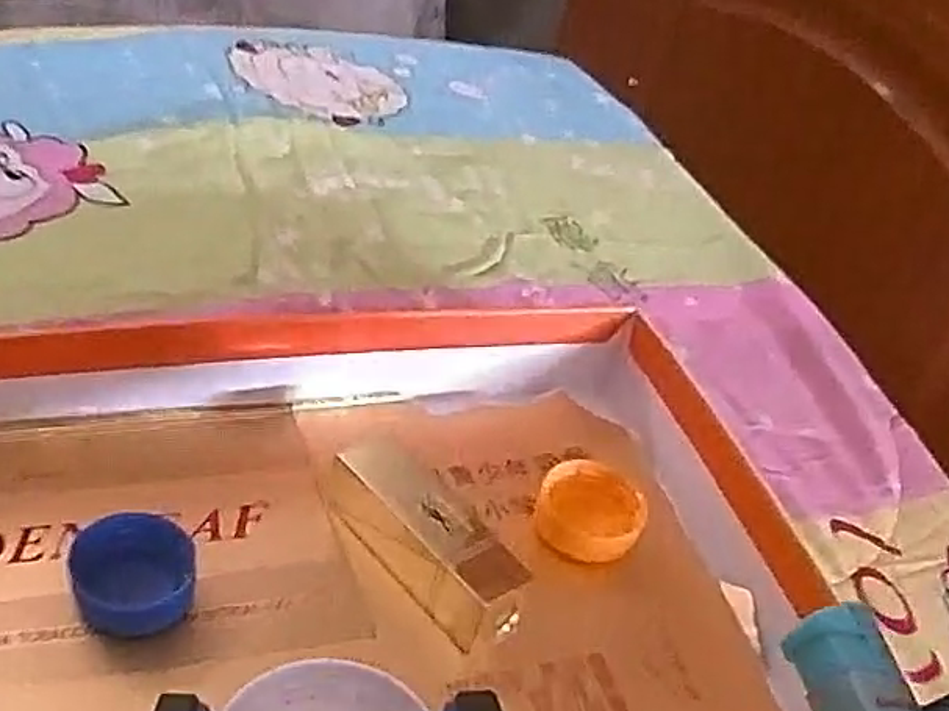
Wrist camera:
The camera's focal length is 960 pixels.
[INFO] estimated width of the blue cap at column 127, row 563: 3.0 centimeters.
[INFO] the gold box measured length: 6.2 centimeters.
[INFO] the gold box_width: 2.6 centimeters.
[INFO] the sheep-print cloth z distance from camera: 36.8 centimeters.
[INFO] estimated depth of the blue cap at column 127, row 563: 22.5 centimeters.
